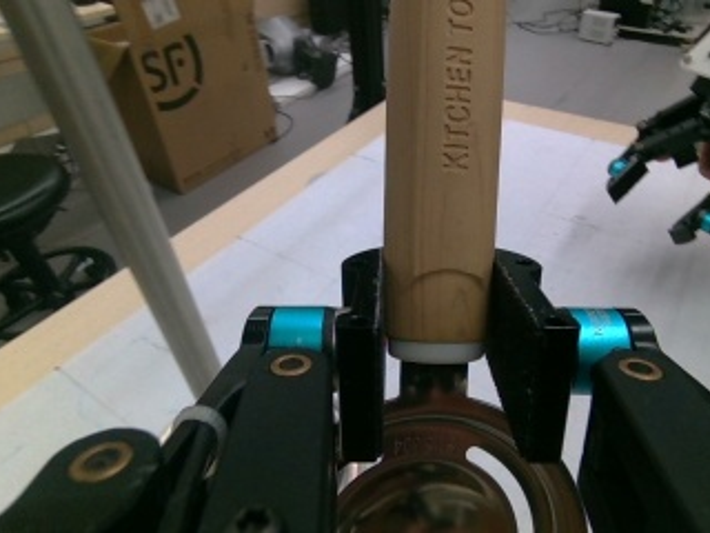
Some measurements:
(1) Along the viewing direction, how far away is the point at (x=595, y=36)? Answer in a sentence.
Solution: The point at (x=595, y=36) sits 285.5 cm from the camera.
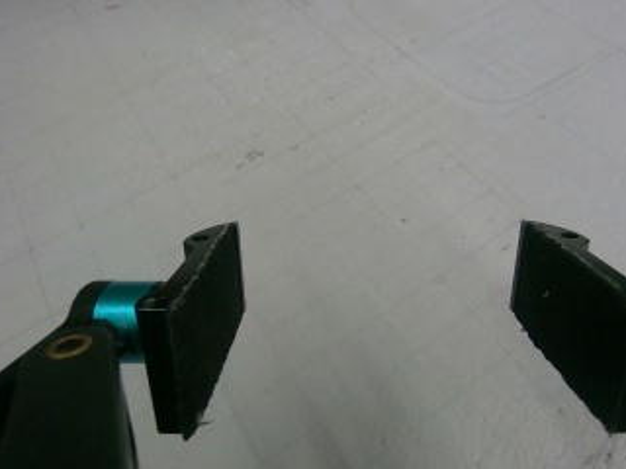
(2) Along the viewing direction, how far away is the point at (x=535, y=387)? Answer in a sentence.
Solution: The point at (x=535, y=387) sits 14.5 cm from the camera.
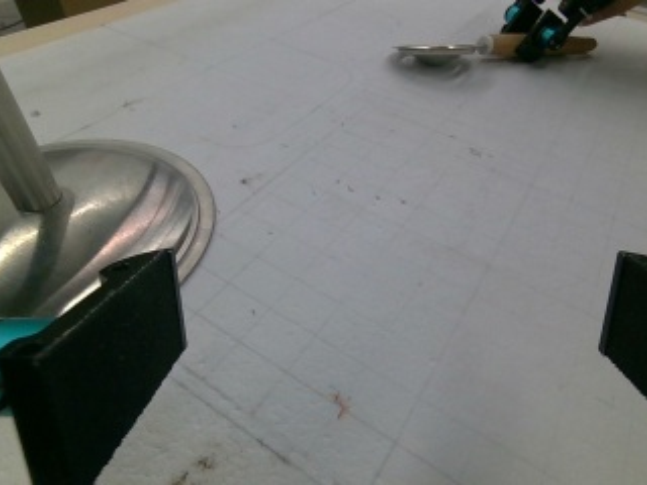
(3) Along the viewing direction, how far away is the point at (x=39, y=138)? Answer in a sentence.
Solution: The point at (x=39, y=138) sits 27.0 cm from the camera.
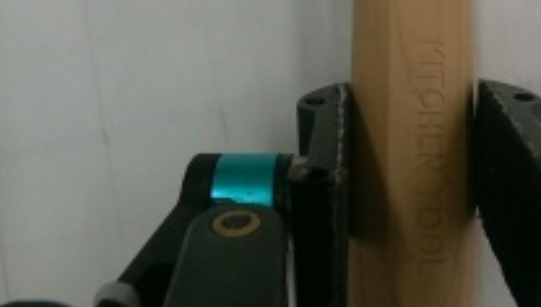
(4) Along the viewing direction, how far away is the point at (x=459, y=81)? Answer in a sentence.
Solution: The point at (x=459, y=81) sits 8.7 cm from the camera.
